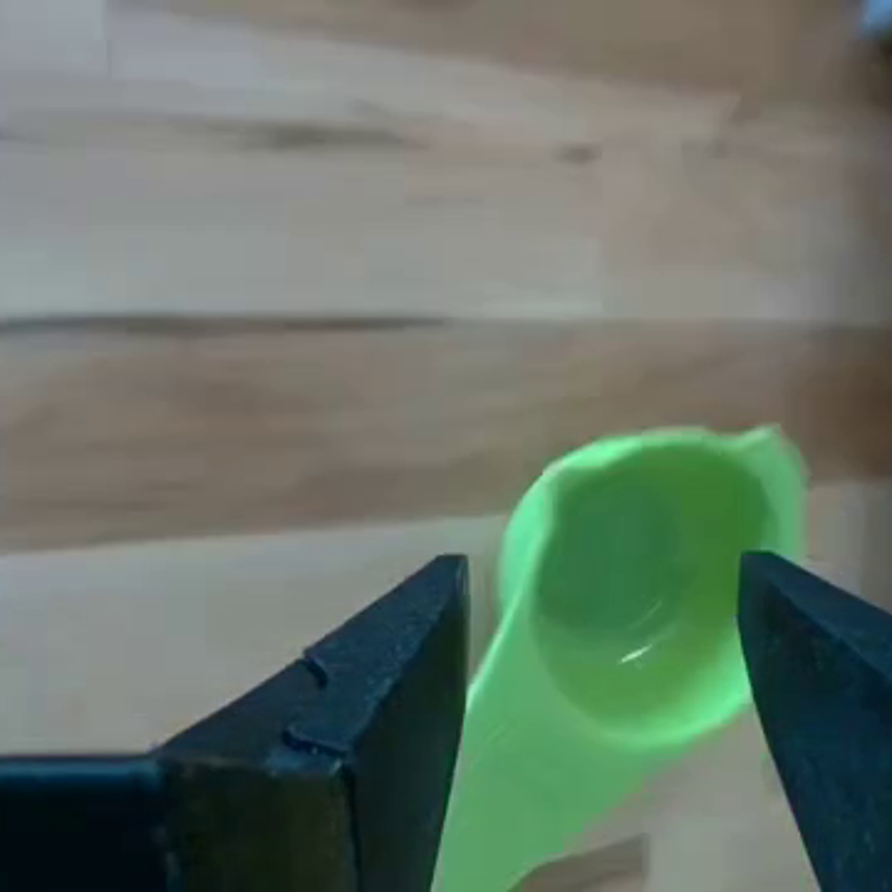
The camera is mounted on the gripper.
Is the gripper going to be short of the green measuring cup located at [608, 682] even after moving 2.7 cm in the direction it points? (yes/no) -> Yes.
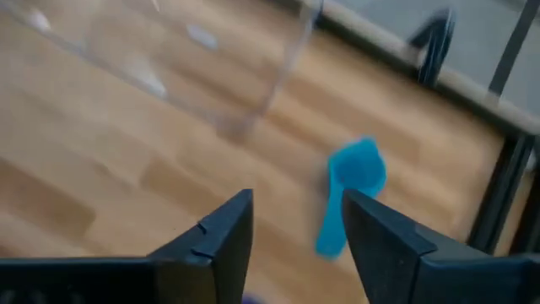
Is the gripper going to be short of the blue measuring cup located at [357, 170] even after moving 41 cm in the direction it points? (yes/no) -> No.
